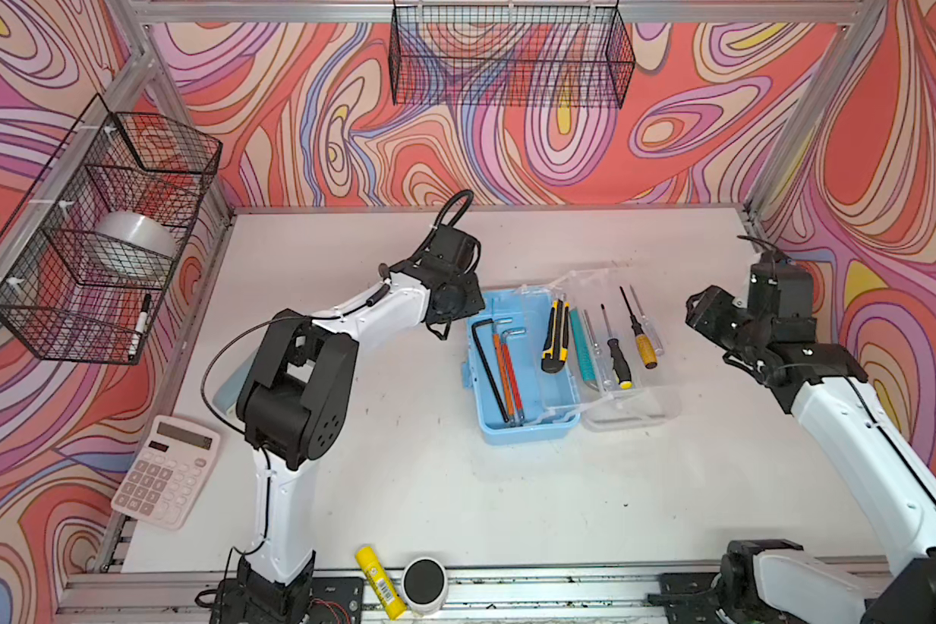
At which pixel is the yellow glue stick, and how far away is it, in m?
(395, 604), 0.732 m
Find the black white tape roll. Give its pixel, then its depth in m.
(423, 579), 0.724 m
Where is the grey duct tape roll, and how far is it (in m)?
(138, 228), 0.755 m
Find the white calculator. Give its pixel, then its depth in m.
(168, 460), 0.858 m
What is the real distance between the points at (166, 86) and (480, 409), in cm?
79.9
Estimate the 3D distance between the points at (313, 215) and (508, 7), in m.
0.63
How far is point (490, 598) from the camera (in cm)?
76.3
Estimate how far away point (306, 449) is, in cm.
52.8
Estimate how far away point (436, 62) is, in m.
1.03
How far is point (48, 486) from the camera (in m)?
0.75
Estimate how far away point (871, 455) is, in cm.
48.1
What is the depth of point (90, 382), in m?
0.84
